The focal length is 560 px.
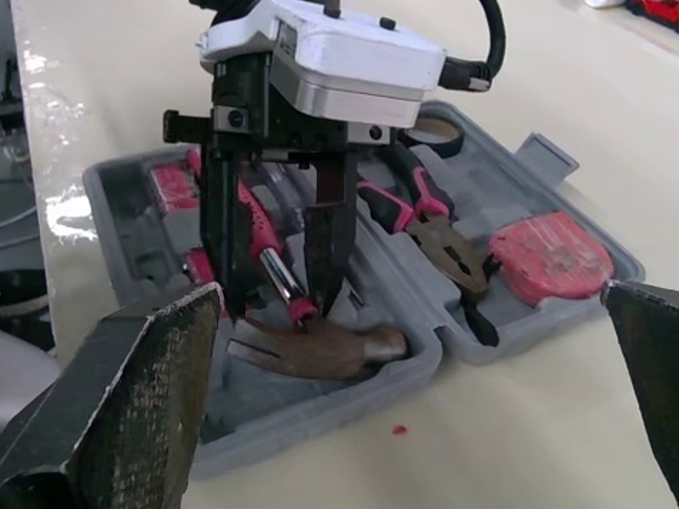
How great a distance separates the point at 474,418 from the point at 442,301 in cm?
5.6

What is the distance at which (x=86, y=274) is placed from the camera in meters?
0.286

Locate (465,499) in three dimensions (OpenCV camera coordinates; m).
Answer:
(0.047, 0.092, 0.205)

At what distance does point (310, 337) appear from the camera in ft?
0.777

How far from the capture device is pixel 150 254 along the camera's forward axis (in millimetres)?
285

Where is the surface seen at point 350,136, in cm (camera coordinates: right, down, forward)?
(0.4, -4.6, 22.1)

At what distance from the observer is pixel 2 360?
1.240 feet

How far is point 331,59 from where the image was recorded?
0.155 metres

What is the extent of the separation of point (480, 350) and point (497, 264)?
0.200ft

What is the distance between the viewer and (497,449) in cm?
22.0

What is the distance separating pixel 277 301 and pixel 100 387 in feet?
0.639

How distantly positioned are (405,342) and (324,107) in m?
0.120

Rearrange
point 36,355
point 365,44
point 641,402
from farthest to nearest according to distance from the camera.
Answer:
point 36,355, point 365,44, point 641,402

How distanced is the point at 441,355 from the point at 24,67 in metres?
0.420

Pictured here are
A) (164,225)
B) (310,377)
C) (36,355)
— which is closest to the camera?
(310,377)

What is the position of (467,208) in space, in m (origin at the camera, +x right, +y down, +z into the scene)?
(0.073, -0.026, 0.320)

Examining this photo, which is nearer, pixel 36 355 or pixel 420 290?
pixel 420 290

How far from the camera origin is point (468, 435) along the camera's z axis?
22.4 cm

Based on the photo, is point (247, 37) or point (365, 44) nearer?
point (365, 44)

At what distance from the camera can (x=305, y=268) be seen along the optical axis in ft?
0.835

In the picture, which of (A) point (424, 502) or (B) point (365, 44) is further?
(A) point (424, 502)

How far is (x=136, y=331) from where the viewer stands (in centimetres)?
7.1

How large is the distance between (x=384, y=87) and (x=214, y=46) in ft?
0.256
